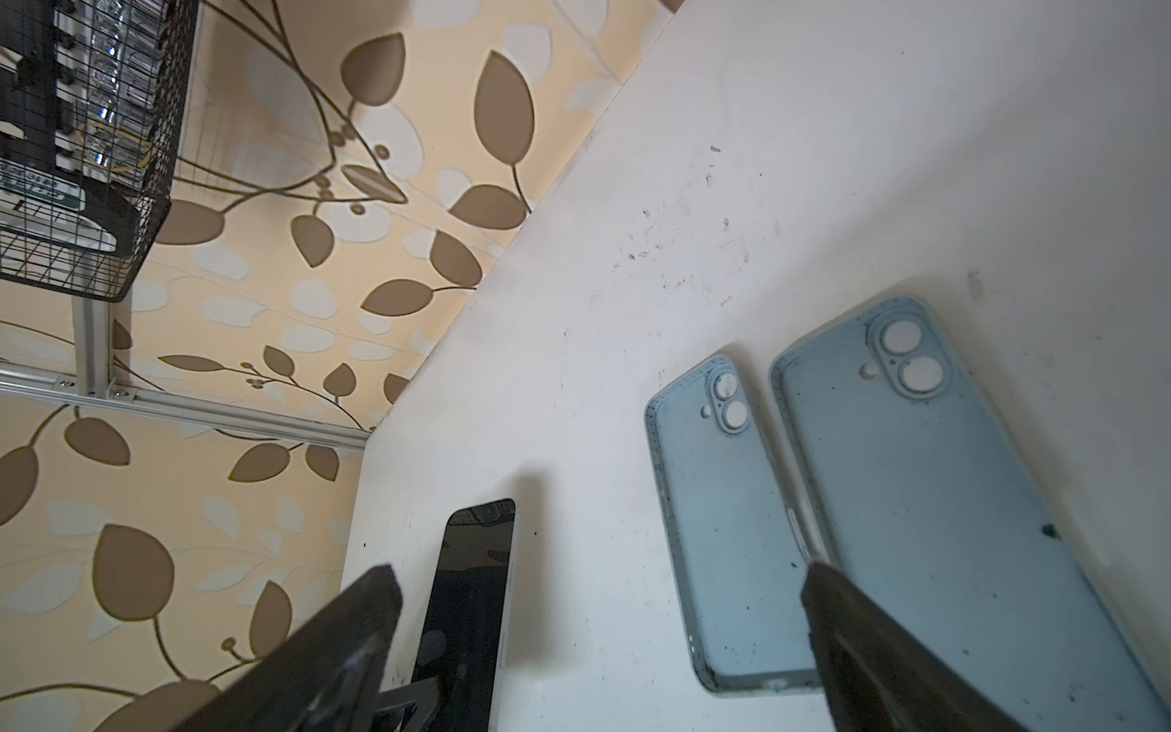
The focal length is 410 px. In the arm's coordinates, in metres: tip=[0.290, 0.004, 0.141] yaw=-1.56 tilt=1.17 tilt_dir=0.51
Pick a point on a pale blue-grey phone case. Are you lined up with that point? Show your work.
Pale blue-grey phone case: at (941, 535)
Spot straight below the gripper: (832, 593)
Error right in the picture ≈ 0.043 m
Error up in the picture ≈ 0.018 m
Picture right, in the arm's axes = (cos(yaw), sin(yaw)) = (cos(-1.56), sin(-1.56)) = (0.011, -1.000)
Picture up, in the arm's axes = (-sin(yaw), cos(yaw)) = (1.000, 0.011)
Move = error right · picture right + error up · picture up = 0.043 · (0.011, -1.000) + 0.018 · (1.000, 0.011) = (0.018, -0.043) m
Goal = tip + move = (0.290, 0.004) + (0.018, -0.043) = (0.308, -0.039) m
Distance to move = √(0.018² + (-0.043)²) = 0.047 m
Lined up (within 0.02 m)? 0.047 ≥ 0.02, so no
